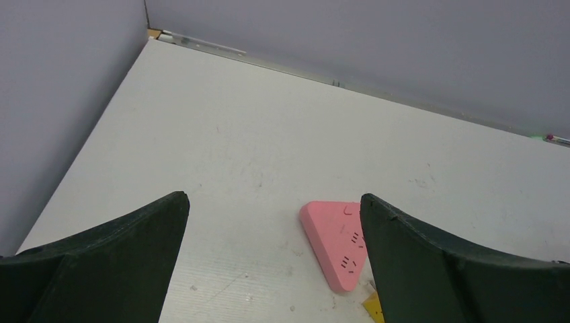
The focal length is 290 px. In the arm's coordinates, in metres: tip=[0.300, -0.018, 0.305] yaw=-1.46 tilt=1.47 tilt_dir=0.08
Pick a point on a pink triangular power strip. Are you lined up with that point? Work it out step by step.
Pink triangular power strip: pixel (329, 218)
Where the gripper would land if lowered straight down: (231, 294)
Offset right in the picture: about 0.130 m
Offset up in the picture: about 0.102 m
Picture right, in the arm's axes = (cos(yaw), sin(yaw)) = (cos(-1.46), sin(-1.46)) = (0.111, -0.994)
Picture up, in the arm's axes = (-sin(yaw), cos(yaw)) = (0.994, 0.111)
Move = offset right * picture right + offset up * picture up = 0.130 * (0.111, -0.994) + 0.102 * (0.994, 0.111) = (0.116, -0.118) m
New position = tip + move = (0.300, -0.018) + (0.116, -0.118) = (0.416, -0.136) m
Distance to move = sqrt(0.116^2 + (-0.118)^2) = 0.165 m
Lined up (within 0.02 m)? 0.165 >= 0.02, so no
